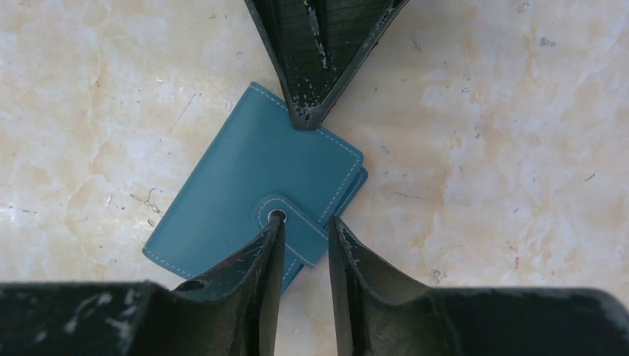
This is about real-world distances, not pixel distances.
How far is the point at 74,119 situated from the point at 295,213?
12.4cm

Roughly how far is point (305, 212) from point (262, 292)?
0.085 m

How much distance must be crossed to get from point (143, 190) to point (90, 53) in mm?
74

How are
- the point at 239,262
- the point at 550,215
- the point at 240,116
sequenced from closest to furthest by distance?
the point at 239,262 < the point at 240,116 < the point at 550,215

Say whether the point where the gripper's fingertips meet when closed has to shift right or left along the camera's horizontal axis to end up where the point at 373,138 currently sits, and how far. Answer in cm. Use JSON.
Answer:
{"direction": "right", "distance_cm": 3.8}

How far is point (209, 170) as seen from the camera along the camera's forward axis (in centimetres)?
16.1

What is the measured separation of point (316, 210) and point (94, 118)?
0.124 meters

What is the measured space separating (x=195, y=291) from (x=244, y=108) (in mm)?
110

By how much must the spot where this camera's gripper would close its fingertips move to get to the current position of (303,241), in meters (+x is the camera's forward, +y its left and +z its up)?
(0.020, 0.002, -0.012)

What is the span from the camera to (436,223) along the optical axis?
196mm

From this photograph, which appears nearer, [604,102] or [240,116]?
[240,116]

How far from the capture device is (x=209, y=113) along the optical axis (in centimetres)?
17.1

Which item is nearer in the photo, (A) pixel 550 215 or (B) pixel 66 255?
(B) pixel 66 255

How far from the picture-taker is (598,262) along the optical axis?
0.707ft

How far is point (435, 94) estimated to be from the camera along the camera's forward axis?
18.5 centimetres

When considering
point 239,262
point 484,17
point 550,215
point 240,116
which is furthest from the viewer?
point 550,215

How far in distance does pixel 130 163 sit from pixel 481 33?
0.209m

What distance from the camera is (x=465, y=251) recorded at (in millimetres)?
201

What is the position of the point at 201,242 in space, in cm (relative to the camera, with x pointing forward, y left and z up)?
(16.4, 5.8, -3.2)

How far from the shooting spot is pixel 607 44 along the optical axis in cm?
19.4

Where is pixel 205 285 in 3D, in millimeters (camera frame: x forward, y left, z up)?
(73, 25, -24)

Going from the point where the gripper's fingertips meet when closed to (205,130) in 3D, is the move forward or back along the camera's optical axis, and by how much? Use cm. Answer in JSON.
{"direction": "forward", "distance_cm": 2.3}

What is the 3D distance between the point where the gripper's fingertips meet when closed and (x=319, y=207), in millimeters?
21

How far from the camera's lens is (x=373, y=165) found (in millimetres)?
186

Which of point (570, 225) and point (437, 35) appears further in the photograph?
point (570, 225)

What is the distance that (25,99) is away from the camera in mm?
159

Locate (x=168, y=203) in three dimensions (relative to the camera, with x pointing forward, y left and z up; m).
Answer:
(0.175, 0.080, -0.013)
